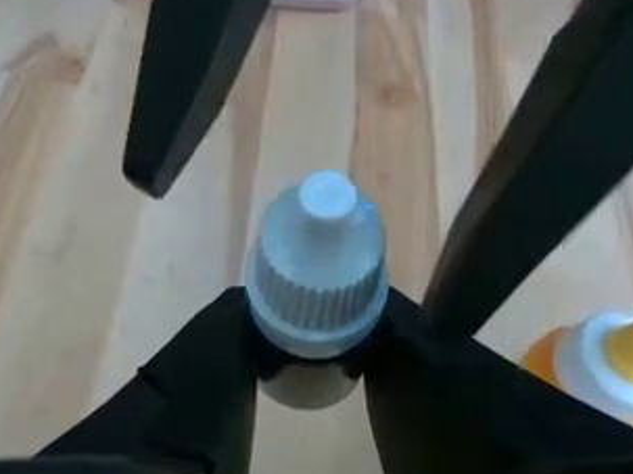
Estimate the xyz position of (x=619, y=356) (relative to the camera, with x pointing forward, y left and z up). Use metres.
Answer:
(0.182, -0.077, -0.030)

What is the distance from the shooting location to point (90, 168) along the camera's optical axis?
0.959ft

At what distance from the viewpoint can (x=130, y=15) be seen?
1.146ft

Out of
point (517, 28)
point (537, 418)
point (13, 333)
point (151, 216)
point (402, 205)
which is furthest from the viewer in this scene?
point (517, 28)

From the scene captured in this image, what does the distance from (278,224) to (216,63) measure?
0.062 feet

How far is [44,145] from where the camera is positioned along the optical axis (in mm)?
293

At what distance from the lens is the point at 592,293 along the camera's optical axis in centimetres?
31.8

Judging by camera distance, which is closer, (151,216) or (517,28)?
(151,216)

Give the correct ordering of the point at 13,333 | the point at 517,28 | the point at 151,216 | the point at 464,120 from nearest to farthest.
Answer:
the point at 13,333
the point at 151,216
the point at 464,120
the point at 517,28

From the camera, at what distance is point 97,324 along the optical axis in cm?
25.6

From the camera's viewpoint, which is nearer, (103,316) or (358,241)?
(358,241)

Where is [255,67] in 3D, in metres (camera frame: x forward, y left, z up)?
(0.348, 0.032, 0.088)

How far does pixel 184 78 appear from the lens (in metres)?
0.072

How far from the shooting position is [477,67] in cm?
38.7

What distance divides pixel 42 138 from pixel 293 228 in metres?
0.256

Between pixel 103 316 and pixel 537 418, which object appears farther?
pixel 103 316

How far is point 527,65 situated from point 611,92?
0.347 meters

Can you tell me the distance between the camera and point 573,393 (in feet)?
0.620

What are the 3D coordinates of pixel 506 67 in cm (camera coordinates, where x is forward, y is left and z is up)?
(39.2, -10.6, 9.6)

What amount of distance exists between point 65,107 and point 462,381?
0.278m

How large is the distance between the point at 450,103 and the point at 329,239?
310 mm

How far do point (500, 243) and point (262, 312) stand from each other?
0.028 m

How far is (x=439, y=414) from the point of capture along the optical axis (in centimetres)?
7.5
